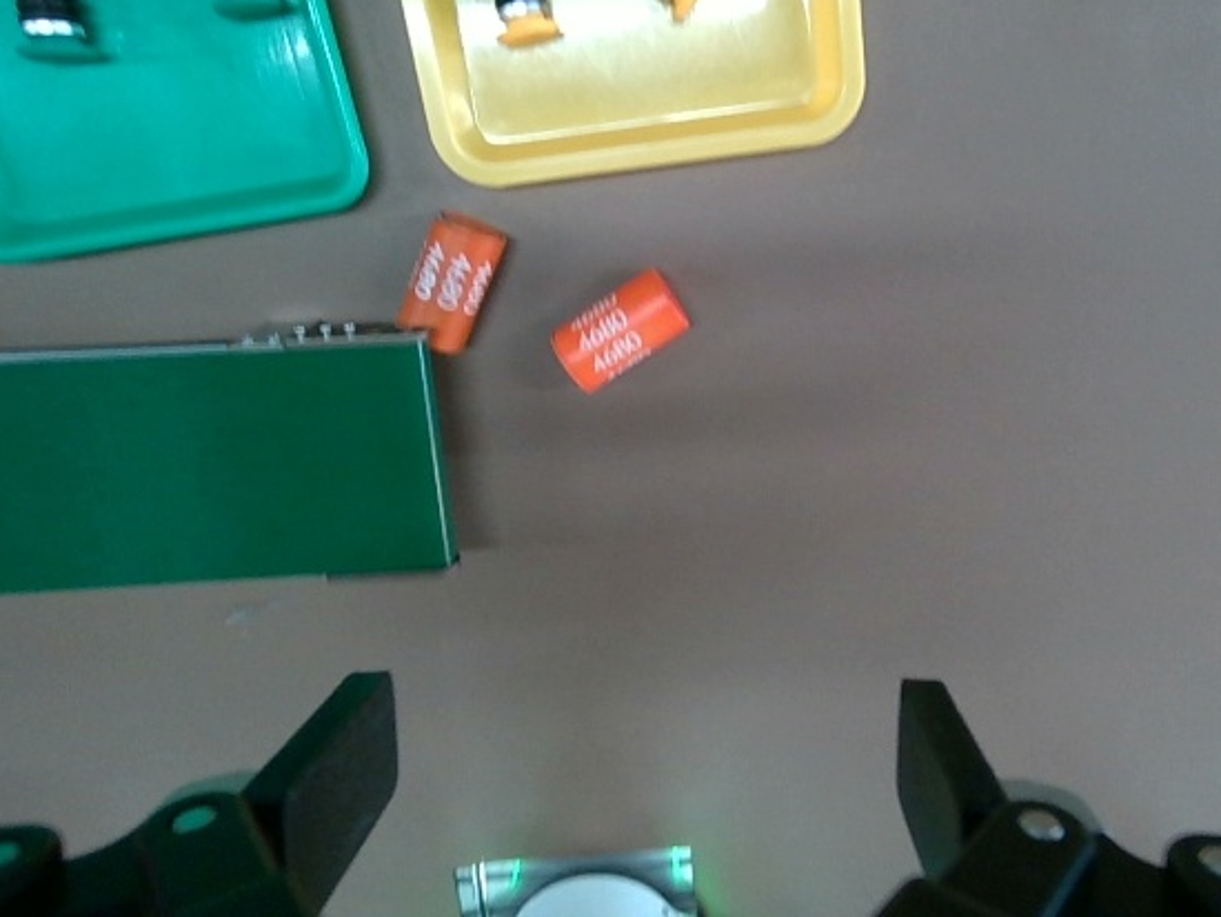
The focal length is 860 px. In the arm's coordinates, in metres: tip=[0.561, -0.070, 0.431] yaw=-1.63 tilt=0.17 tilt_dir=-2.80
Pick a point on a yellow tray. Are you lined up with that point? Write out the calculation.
Yellow tray: pixel (640, 89)
Spot straight below the gripper: (645, 315)
Gap right in the picture: about 0.002 m
Gap up in the picture: about 0.138 m
Picture right, in the arm's axes = (cos(yaw), sin(yaw)) = (cos(-1.63), sin(-1.63)) = (-0.059, -0.998)
Picture up, in the arm's axes = (-sin(yaw), cos(yaw)) = (0.998, -0.059)
Move = gap right * picture right + gap up * picture up = 0.002 * (-0.059, -0.998) + 0.138 * (0.998, -0.059) = (0.138, -0.010) m
Target = tip + move = (0.561, -0.070) + (0.138, -0.010) = (0.699, -0.080) m
Distance to move = sqrt(0.138^2 + (-0.010)^2) = 0.138 m
Lined up (within 0.02 m)? 0.138 >= 0.02, so no
